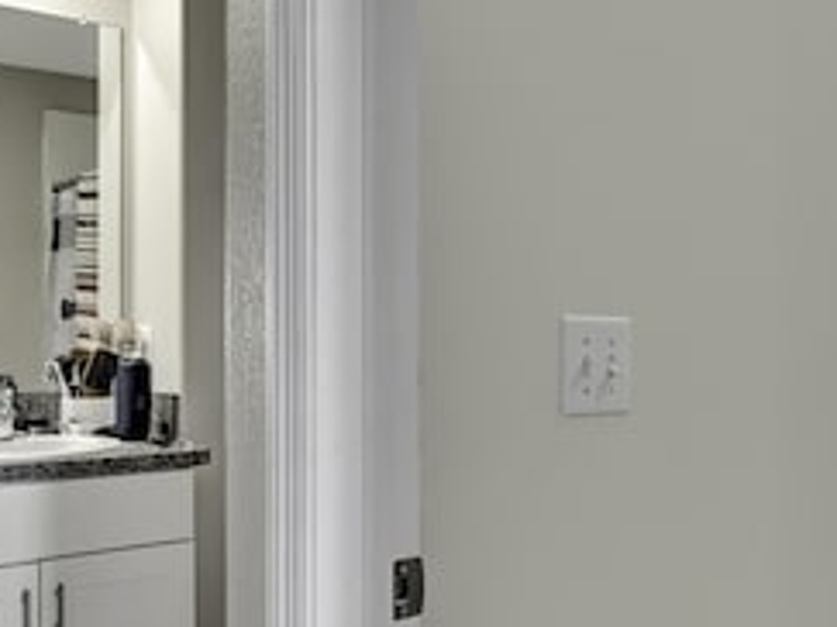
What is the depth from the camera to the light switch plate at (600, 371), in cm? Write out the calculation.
Opposite edges: (596, 315), (596, 416)
Physical size across the view: about 12.3 cm
Size in pixels = 416 - 315 = 101 px
Focal length: about 990 px
Depth = focal length * physical size / size in pixels = 990 * 12.3 / 101 = 120.6 cm
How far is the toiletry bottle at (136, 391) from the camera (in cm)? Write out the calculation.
Opposite edges: (135, 327), (135, 441)
Physical size across the view: about 31.7 cm
Size in pixels = 441 - 327 = 114 px
Depth = focal length * physical size / size in pixels = 990 * 31.7 / 114 = 275.3 cm
